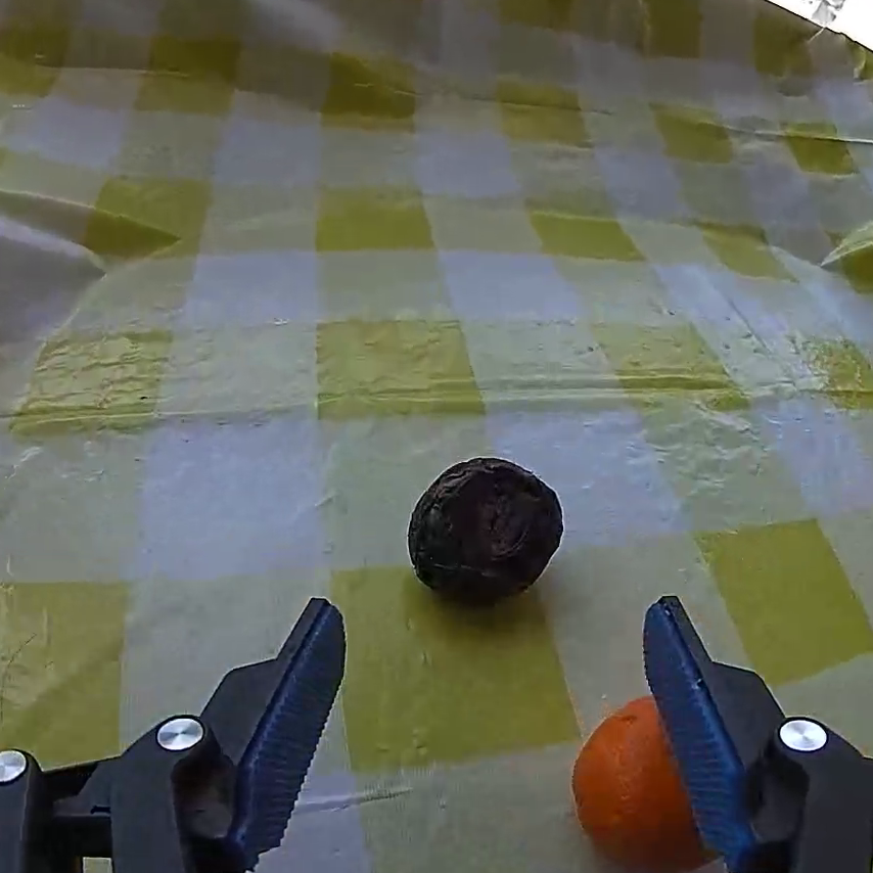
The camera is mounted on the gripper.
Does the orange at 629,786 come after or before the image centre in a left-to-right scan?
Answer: After
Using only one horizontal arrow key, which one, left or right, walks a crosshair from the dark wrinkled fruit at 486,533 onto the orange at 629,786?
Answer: Right
